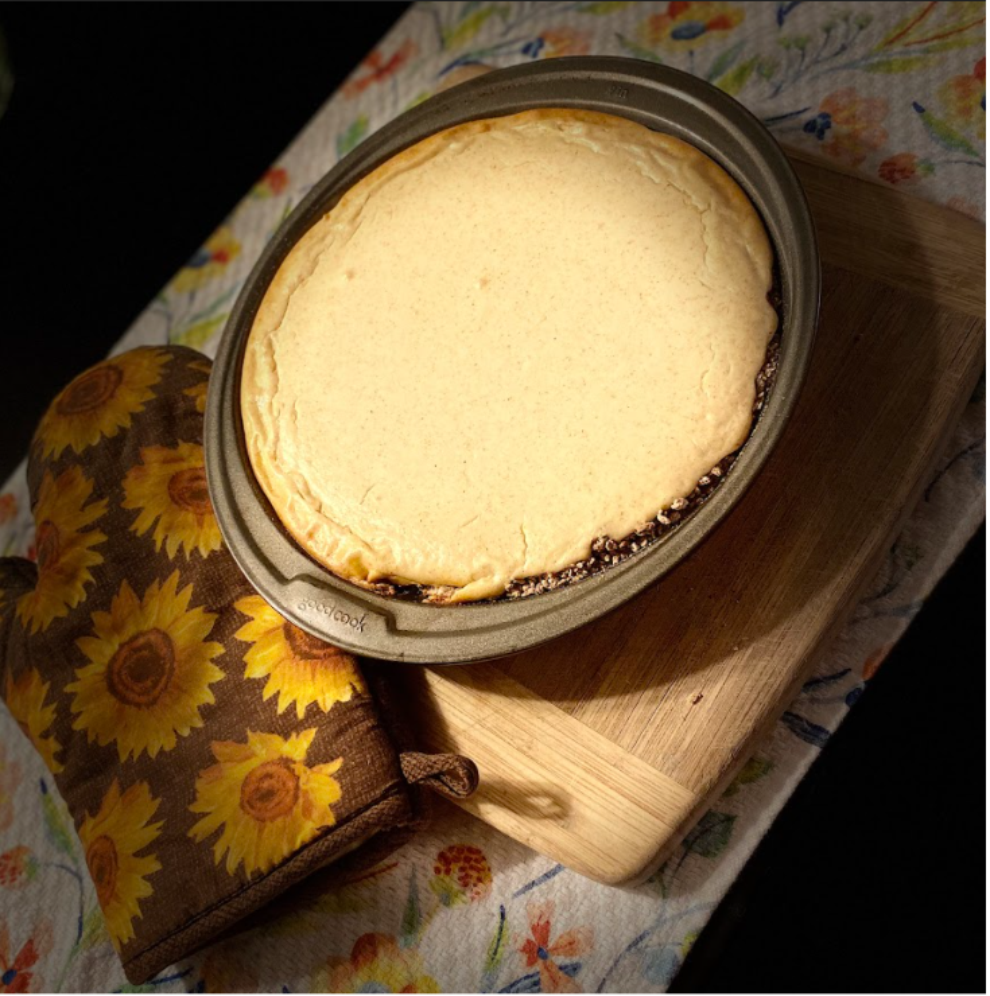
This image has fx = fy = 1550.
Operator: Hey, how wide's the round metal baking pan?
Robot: Around 24.7 cm, I'd say.
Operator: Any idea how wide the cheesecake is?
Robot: 20.8 cm, roughly.
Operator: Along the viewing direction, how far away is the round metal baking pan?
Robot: Close to 52.1 cm.
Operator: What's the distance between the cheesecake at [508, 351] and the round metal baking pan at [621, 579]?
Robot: They're about 10.3 cm apart.
